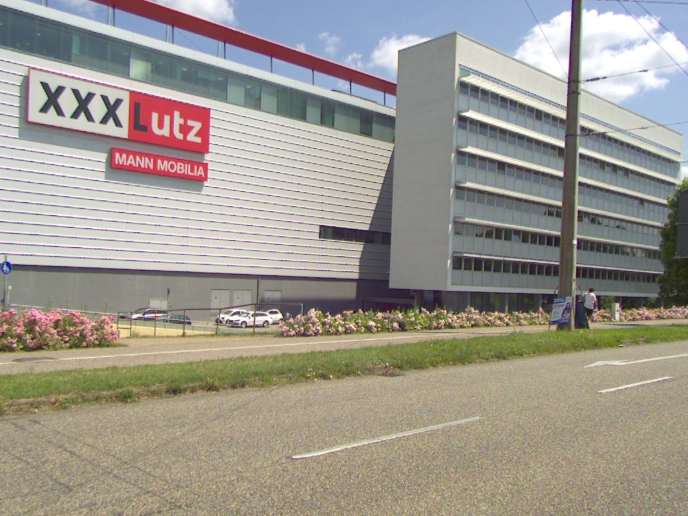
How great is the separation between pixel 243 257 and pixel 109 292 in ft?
50.4

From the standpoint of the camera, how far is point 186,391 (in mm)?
8799

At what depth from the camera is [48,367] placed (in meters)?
9.67

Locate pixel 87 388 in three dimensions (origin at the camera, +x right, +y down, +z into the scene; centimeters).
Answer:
(-331, 162, 801)

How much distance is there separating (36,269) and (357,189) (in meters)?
40.2

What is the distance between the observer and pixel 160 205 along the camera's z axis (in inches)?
2410

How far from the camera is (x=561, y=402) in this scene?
877 centimetres

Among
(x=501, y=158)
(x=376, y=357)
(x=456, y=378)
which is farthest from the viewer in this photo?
(x=501, y=158)

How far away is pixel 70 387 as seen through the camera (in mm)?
7924

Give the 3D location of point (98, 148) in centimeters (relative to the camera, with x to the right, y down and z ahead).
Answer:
(-2214, -955, 5687)

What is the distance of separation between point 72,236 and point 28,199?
4745 mm

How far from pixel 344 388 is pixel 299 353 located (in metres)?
2.66

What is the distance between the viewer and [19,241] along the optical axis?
170ft

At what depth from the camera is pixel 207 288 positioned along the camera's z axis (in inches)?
2565

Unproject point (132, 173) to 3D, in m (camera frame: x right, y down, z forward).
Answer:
(-19.81, -7.61, 59.13)

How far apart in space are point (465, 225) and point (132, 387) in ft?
200

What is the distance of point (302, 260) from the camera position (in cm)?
7400

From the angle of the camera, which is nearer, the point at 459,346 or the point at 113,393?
the point at 113,393

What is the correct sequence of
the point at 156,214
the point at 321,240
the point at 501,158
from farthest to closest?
the point at 321,240 > the point at 501,158 > the point at 156,214

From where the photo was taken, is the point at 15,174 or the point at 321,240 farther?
the point at 321,240

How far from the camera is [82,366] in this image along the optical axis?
9.94 m

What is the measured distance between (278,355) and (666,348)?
1099 centimetres

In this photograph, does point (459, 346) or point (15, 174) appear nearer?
point (459, 346)
